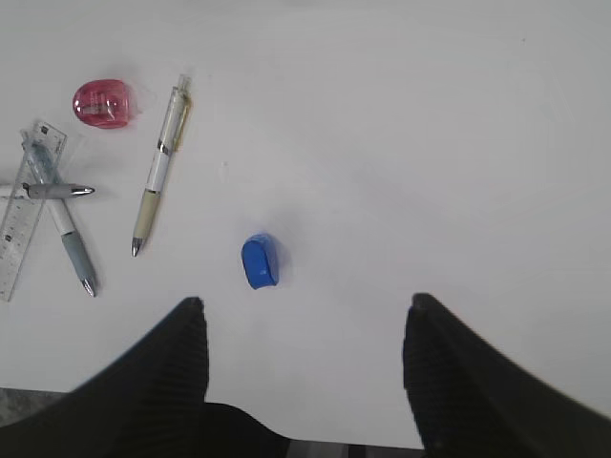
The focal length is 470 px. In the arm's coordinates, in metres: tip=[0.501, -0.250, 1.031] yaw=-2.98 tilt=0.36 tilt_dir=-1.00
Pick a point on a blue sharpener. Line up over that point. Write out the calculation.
Blue sharpener: pixel (260, 262)
Going straight down, the gripper lands at: (343, 212)
Error right in the image: about -0.057 m
Error up in the image: about -0.033 m
Image right, in the arm's axes = (cos(yaw), sin(yaw)) = (cos(-2.98), sin(-2.98)) = (-0.987, -0.161)
Image up, in the arm's axes = (-sin(yaw), cos(yaw)) = (0.161, -0.987)
Move = error right * image right + error up * image up = -0.057 * (-0.987, -0.161) + (-0.033) * (0.161, -0.987) = (0.051, 0.042) m
Goal = tip + move = (0.501, -0.250) + (0.051, 0.042) = (0.552, -0.208) m
Distance to move = sqrt(0.051^2 + 0.042^2) = 0.066 m
Lined up before moving (within 0.02 m)? 0.066 >= 0.02, so no
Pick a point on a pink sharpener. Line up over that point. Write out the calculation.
Pink sharpener: pixel (101, 101)
Going straight down, the gripper lands at: (343, 212)
Error right in the image: about -0.188 m
Error up in the image: about 0.085 m
Image right, in the arm's axes = (cos(yaw), sin(yaw)) = (cos(-2.98), sin(-2.98)) = (-0.987, -0.161)
Image up, in the arm's axes = (-sin(yaw), cos(yaw)) = (0.161, -0.987)
Move = error right * image right + error up * image up = -0.188 * (-0.987, -0.161) + 0.085 * (0.161, -0.987) = (0.199, -0.054) m
Goal = tip + move = (0.501, -0.250) + (0.199, -0.054) = (0.700, -0.304) m
Distance to move = sqrt(0.199^2 + (-0.054)^2) = 0.206 m
Lined up before moving (within 0.02 m)? 0.206 >= 0.02, so no
